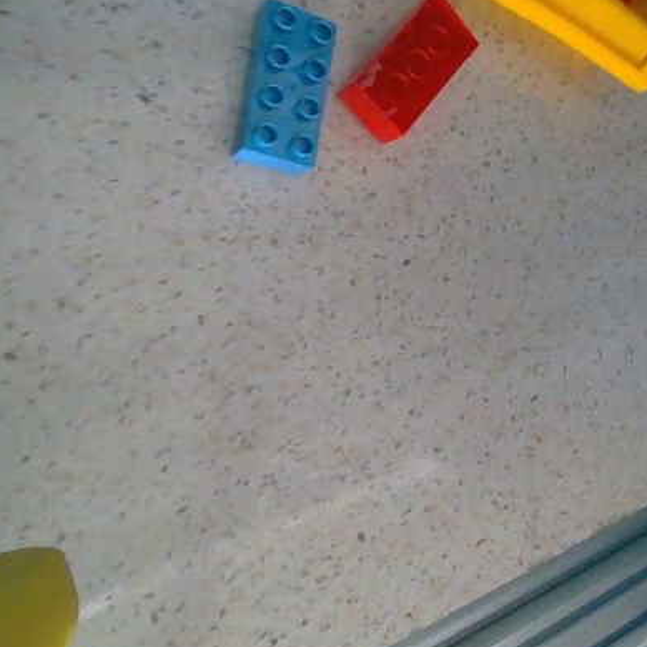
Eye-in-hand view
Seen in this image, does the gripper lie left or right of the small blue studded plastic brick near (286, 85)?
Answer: right
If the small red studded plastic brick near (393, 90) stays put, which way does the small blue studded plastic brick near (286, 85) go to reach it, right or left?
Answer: right
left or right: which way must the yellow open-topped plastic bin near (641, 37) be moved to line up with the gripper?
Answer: left
